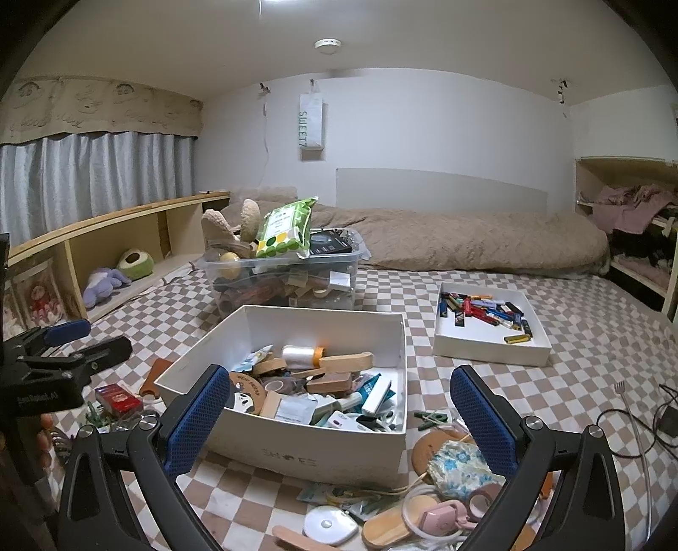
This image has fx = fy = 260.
Input: Please report the distance between the lens and the surface at column 533, row 140. (in cm) Number only.
Output: 95.0
Input: Depth reading at the surface at column 243, row 356? (in cm) Number only.
Output: 48.8
Input: Given the surface at column 149, row 143 and the surface at column 226, row 109, return the one closer to the camera.
Output: surface at column 149, row 143
Input: What's the depth of the surface at column 423, row 274 in this frame? (in cm) Number only.
Output: 94.6
Input: Could you estimate how far the surface at column 412, row 429 is from the camera? (in cm) Number only.
Output: 33.5
Input: Work out how far the surface at column 239, row 163 is from the camera's viewpoint. (in cm) Number only.
Output: 127.0
